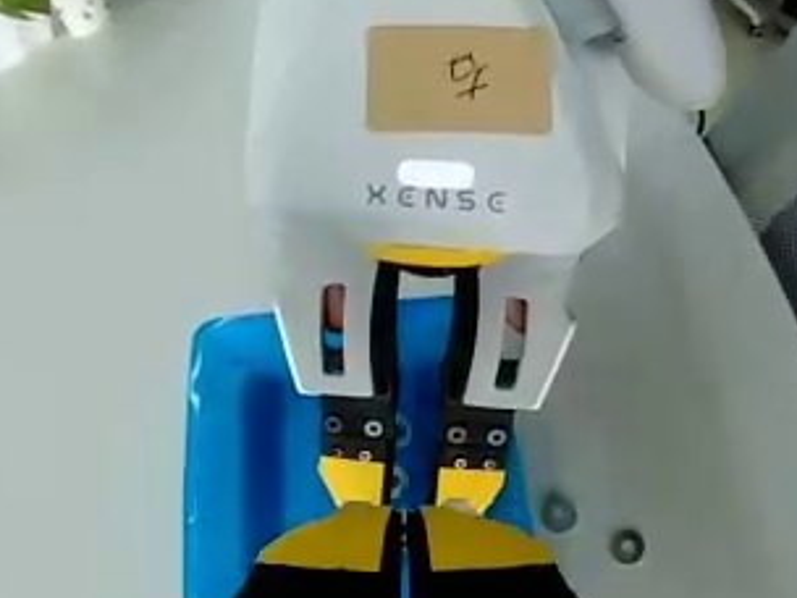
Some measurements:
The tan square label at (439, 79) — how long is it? Maybe 1.0 inches.
